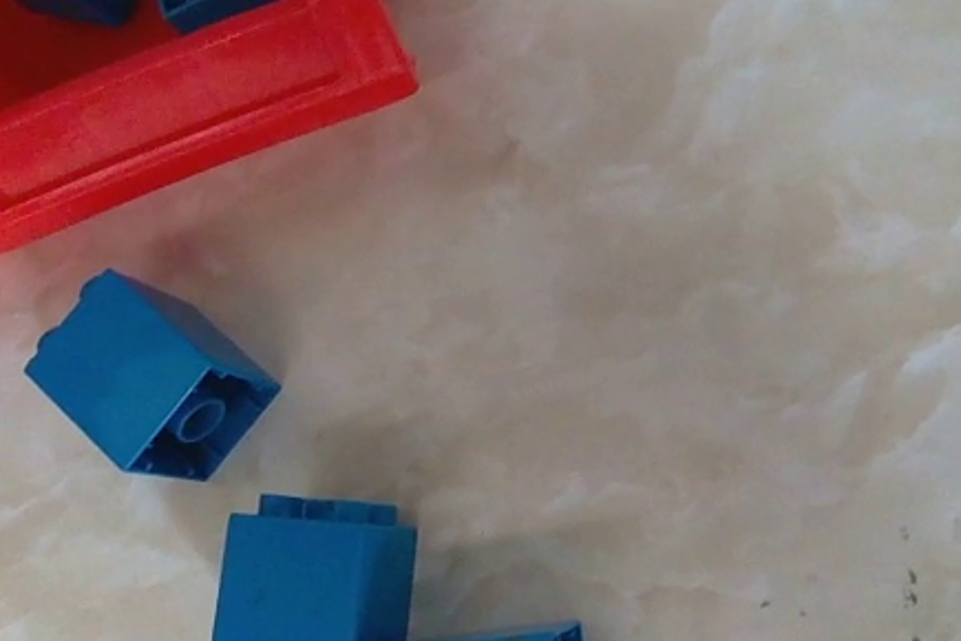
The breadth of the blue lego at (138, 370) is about 4.9 centimeters.
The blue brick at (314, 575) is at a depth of 18.1 centimeters.
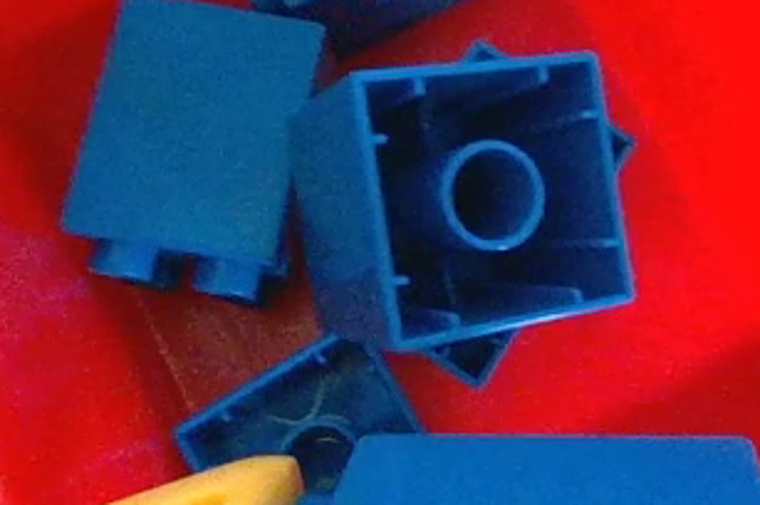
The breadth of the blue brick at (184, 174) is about 3.0 centimeters.
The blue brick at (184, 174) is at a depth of 14.4 centimeters.
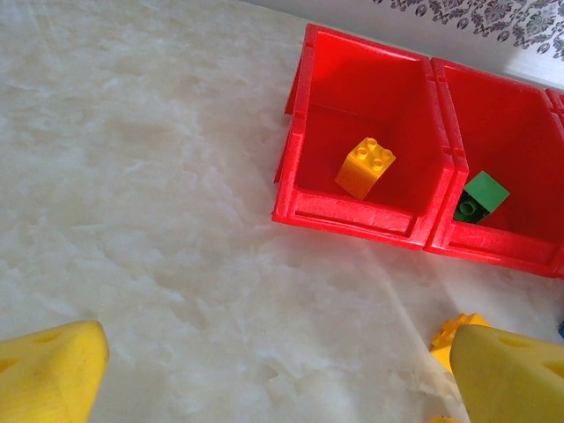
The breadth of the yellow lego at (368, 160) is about 3.0 centimeters.
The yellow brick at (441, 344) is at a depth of 24.4 centimeters.
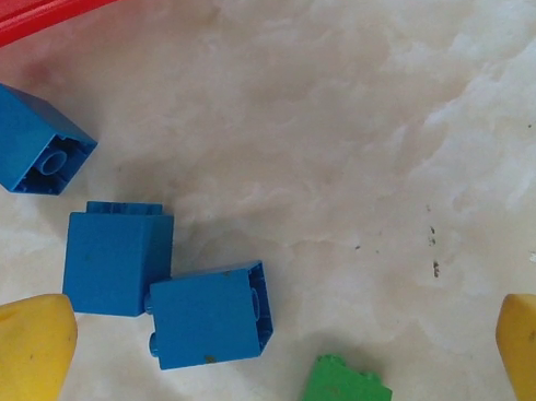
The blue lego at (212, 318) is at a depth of 15.7 centimeters.
